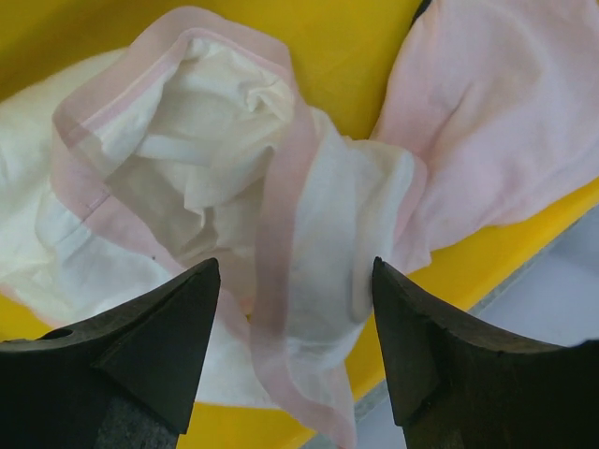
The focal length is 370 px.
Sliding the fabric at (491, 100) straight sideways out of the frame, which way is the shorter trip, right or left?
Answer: right
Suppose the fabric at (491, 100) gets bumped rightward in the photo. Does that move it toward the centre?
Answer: no
